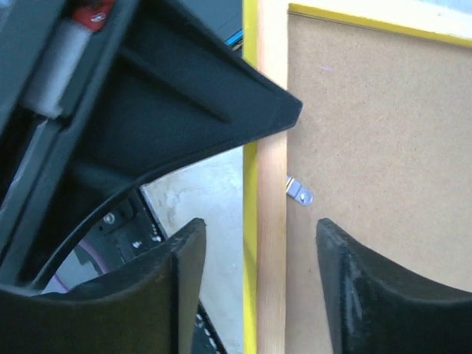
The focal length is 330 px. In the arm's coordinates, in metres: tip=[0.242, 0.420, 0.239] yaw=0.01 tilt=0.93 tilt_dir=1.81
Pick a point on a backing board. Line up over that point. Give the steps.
Backing board: at (410, 101)
Where the gripper would land: (264, 223)
Error right in the picture ≈ 0.071 m
Error up in the picture ≈ 0.068 m
Picture right, in the arm's axes = (cos(yaw), sin(yaw)) = (cos(0.01), sin(0.01)) = (1.000, 0.010)
Picture up, in the arm's axes = (-sin(yaw), cos(yaw)) = (-0.010, 1.000)
Move = error right * picture right + error up * picture up = 0.071 * (1.000, 0.010) + 0.068 * (-0.010, 1.000) = (0.070, 0.069) m
Target = tip + move = (0.242, 0.420) + (0.070, 0.069) = (0.312, 0.489) m
Length of the move = sqrt(0.070^2 + 0.069^2) = 0.098 m
Lined up already (within 0.02 m)? 0.098 >= 0.02, so no
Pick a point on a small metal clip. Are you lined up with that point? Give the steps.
Small metal clip: at (298, 192)
Where the gripper would land: (264, 223)
Error right in the picture ≈ 0.012 m
Error up in the picture ≈ 0.014 m
Picture right, in the arm's axes = (cos(yaw), sin(yaw)) = (cos(0.01), sin(0.01)) = (1.000, 0.010)
Picture up, in the arm's axes = (-sin(yaw), cos(yaw)) = (-0.010, 1.000)
Move = error right * picture right + error up * picture up = 0.012 * (1.000, 0.010) + 0.014 * (-0.010, 1.000) = (0.012, 0.014) m
Target = tip + move = (0.242, 0.420) + (0.012, 0.014) = (0.254, 0.434) m
Length of the move = sqrt(0.012^2 + 0.014^2) = 0.018 m
Lined up (within 0.02 m)? 0.018 < 0.02, so yes
